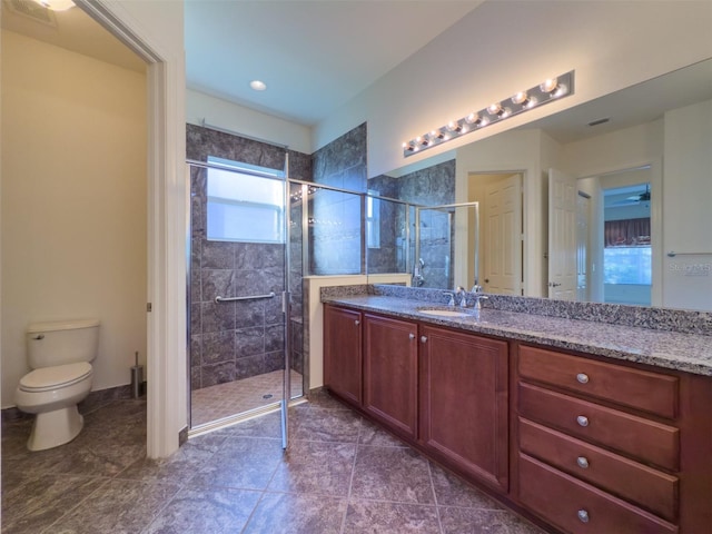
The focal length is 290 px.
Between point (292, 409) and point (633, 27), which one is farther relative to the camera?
point (292, 409)

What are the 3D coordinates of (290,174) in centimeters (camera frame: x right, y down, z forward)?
(-82, -116, 368)

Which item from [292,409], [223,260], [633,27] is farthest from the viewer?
[223,260]

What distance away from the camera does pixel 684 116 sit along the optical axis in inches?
51.8

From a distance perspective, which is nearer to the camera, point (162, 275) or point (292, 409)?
point (162, 275)

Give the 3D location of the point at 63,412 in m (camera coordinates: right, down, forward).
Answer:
(-1.87, 0.93, 1.88)

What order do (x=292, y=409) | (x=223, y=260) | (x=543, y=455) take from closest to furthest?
(x=543, y=455) < (x=292, y=409) < (x=223, y=260)

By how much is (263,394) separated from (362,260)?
1.54 metres

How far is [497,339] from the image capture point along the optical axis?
4.42ft

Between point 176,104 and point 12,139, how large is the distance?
1.38 meters

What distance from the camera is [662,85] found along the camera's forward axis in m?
1.37

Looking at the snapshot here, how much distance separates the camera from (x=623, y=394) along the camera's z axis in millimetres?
1002

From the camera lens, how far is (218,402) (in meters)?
2.52

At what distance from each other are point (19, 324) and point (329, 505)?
2519mm

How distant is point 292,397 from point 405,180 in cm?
216

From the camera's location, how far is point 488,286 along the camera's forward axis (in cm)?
199

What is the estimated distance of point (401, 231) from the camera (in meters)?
2.73

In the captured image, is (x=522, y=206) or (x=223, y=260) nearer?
(x=522, y=206)

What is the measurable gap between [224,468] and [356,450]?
2.50 feet

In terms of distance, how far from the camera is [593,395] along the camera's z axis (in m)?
1.07

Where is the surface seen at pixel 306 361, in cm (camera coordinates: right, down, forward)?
(-43, 82, 255)

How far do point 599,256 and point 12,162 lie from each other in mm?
3802

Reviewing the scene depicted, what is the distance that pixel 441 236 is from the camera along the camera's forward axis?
2.37 m
